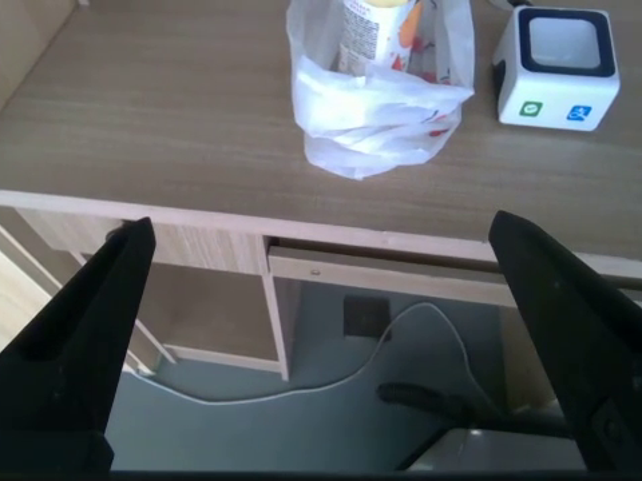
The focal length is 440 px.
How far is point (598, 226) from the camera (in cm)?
38.6
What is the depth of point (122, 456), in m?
0.95
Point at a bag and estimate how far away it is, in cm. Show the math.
Pixel: (379, 119)
Edges: (292, 90), (472, 90)
Apparent size = 472 - 292 = 180 px
Actual size: about 15.8 cm
Distance from the camera = focal length * actual size / apparent size = 440 * 15.8 / 180 = 38.6 cm
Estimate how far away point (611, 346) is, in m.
0.08
